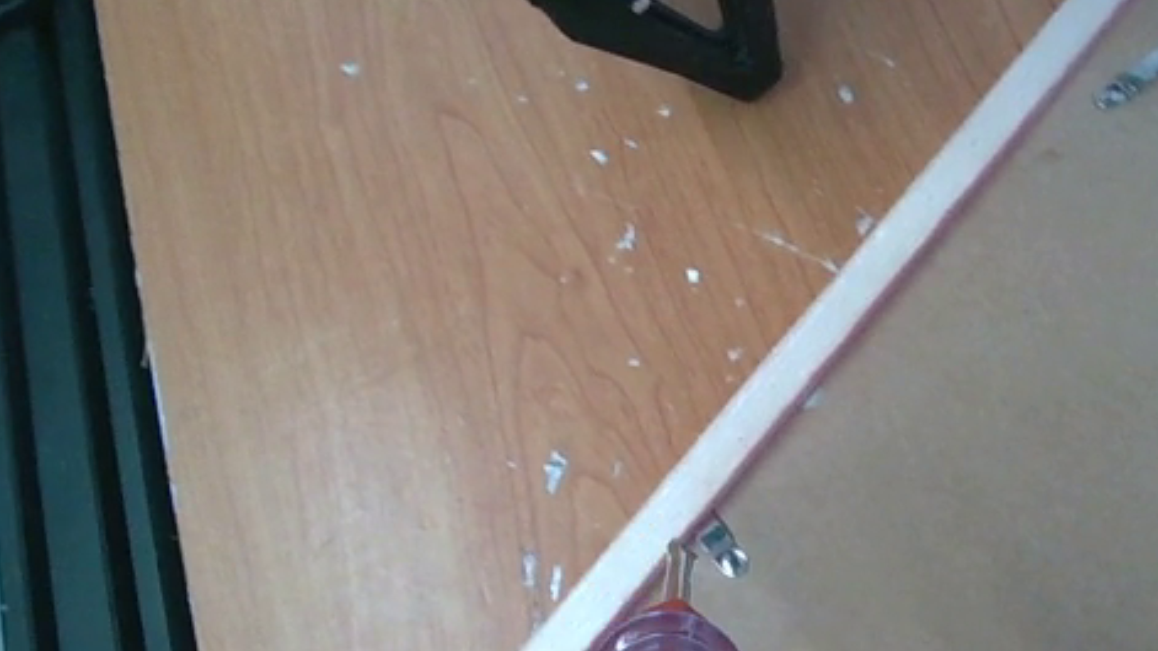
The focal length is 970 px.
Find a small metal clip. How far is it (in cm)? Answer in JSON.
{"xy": [719, 551], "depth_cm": 27.7}
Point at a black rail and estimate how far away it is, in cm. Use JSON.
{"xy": [82, 467], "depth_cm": 32.4}
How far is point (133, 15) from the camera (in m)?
0.38
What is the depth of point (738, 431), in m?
0.28
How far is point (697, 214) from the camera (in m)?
0.31
